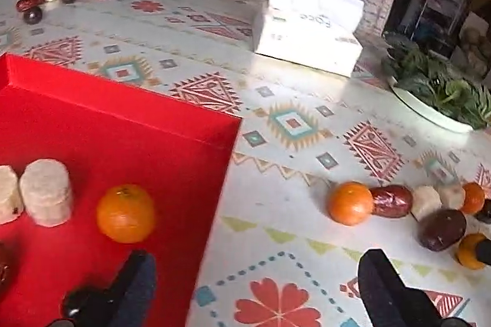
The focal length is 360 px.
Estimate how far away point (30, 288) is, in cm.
16.4
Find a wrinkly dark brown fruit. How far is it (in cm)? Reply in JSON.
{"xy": [444, 226], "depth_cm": 27.1}
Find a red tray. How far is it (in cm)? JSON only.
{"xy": [19, 112], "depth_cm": 25.9}
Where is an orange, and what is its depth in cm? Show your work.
Pixel: (124, 210)
Edge pixels: (125, 184), (125, 243)
Apparent size = 243 - 184 = 59 px
Physical size ≈ 3.4 cm
Depth = focal length * physical size / apparent size = 360 * 3.4 / 59 = 20.7 cm
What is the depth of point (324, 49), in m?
0.455
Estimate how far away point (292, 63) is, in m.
0.470
